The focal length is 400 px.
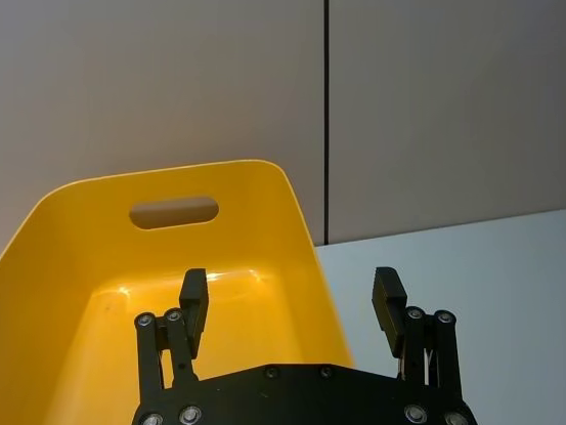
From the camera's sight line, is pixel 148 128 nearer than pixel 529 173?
Yes

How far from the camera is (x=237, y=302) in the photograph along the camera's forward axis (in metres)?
0.37

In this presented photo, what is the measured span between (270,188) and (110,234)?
154 mm

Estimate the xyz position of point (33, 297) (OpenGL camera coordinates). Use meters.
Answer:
(-0.180, -0.061, -0.283)

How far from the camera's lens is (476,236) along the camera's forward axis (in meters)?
0.43

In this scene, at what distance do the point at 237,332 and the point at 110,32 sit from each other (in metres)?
0.26

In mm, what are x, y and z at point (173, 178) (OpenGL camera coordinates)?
(-95, 29, -344)

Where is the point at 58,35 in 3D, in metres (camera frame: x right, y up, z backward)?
(-0.162, 0.128, -0.279)

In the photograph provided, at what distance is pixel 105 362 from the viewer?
328 millimetres

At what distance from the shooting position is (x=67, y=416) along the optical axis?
29.0 centimetres

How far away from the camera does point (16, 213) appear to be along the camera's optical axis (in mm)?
354

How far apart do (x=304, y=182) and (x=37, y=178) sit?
23.9cm

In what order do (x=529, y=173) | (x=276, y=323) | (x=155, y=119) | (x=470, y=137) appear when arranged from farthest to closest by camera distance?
(x=529, y=173) → (x=470, y=137) → (x=276, y=323) → (x=155, y=119)

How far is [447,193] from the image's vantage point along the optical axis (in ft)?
1.38

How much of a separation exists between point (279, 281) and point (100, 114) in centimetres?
21.2

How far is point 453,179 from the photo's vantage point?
413mm

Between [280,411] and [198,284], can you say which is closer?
[280,411]

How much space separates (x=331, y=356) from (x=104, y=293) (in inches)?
10.04

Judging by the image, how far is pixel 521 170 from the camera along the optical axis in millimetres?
419

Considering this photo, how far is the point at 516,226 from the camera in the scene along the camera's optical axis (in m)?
0.44

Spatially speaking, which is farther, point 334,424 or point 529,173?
point 529,173

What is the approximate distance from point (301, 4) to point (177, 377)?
0.27 m

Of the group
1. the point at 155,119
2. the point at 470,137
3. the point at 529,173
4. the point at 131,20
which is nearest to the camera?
the point at 131,20
